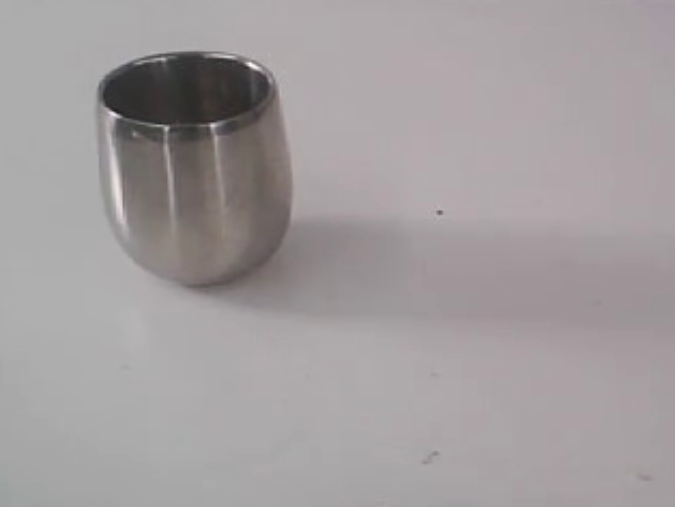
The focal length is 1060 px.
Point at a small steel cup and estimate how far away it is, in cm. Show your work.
Location: (185, 237)
Edges: (185, 52), (206, 285)
Apparent size = sqrt((206 - 185)^2 + (285 - 52)^2) = 234 px
Real size ≈ 9.8 cm
Depth = focal length * real size / apparent size = 1060 * 9.8 / 234 = 44.4 cm
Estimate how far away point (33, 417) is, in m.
0.373
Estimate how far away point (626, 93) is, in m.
0.588
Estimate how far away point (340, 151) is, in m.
0.533
